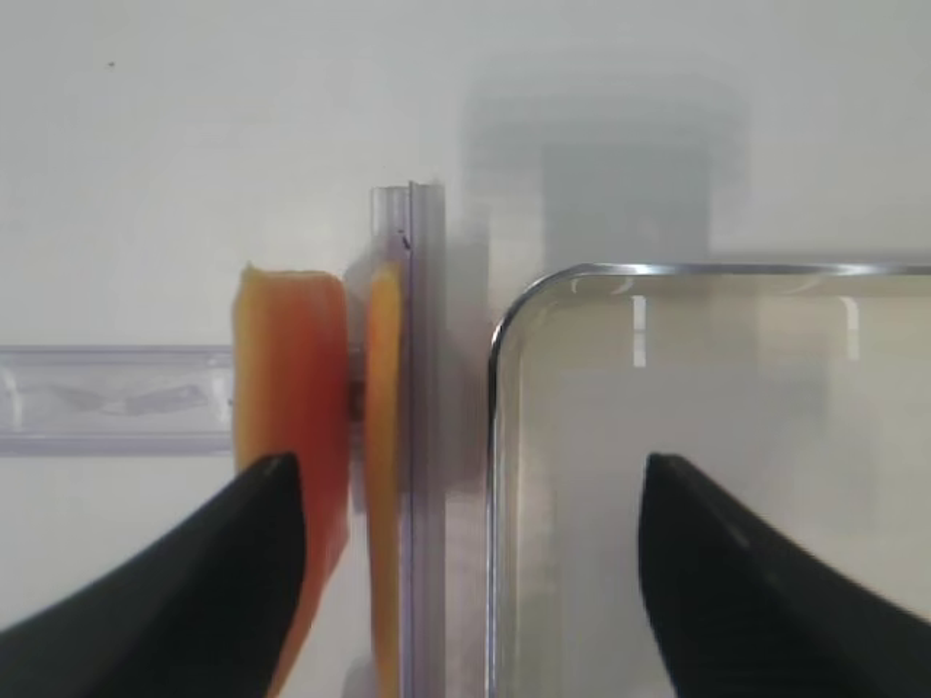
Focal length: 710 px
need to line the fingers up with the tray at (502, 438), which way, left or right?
right

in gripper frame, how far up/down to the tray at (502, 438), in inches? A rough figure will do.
It's 2 inches down in the gripper's frame.

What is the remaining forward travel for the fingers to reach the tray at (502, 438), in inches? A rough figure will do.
About 4 inches, forward only.

